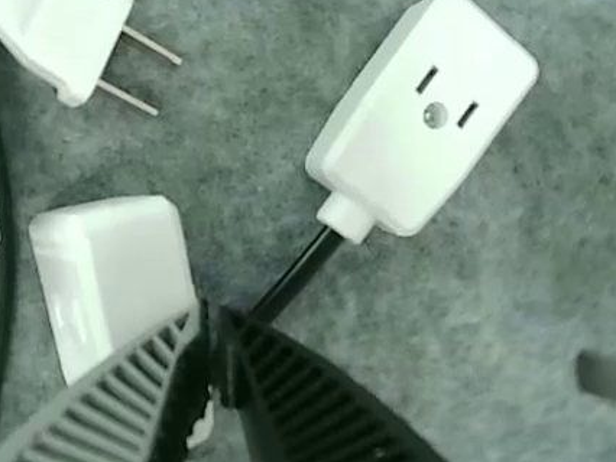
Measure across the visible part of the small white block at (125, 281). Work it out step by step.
Physical size ≈ 2.6 cm
Edge pixels: (45, 301), (188, 266)
Size in the image = √((188 − 45)² + (301 − 266)²) = 147 px
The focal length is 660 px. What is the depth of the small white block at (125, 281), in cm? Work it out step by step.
Distance = focal length × physical size ÷ size in the image = 660 × 2.6 ÷ 147 = 11.7 cm
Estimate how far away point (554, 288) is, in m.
0.137
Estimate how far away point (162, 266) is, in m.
0.117
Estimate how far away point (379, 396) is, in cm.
13.7
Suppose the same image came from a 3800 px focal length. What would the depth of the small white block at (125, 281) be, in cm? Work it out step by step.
Distance = focal length × physical size ÷ size in the image = 3800 × 2.6 ÷ 147 = 67.2 cm
